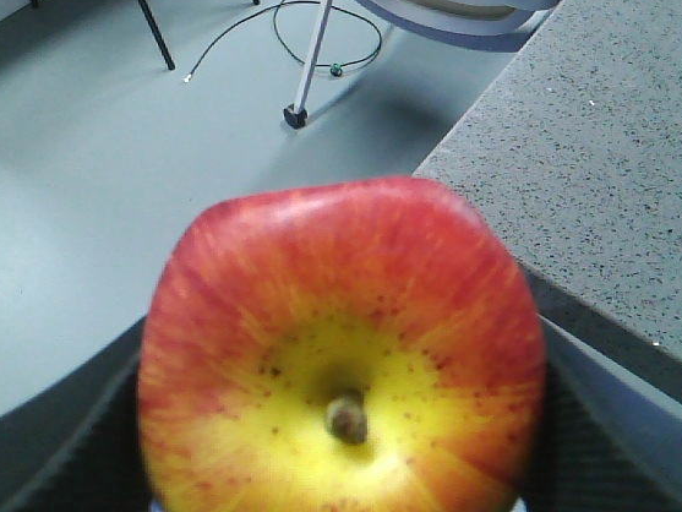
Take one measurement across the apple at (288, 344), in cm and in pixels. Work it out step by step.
Actual size ≈ 6.0 cm
Opposite edges: (142, 344), (543, 344)
Size in the image = 543 - 142 = 401 px
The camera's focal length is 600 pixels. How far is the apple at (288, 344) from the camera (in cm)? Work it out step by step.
Distance = focal length · actual size / size in the image = 600 · 6.0 / 401 = 9.0 cm
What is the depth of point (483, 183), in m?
0.393
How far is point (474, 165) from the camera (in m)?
0.402
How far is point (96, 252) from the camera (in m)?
1.307
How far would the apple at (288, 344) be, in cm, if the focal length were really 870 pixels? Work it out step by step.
Distance = focal length · actual size / size in the image = 870 · 6.0 / 401 = 13.0 cm
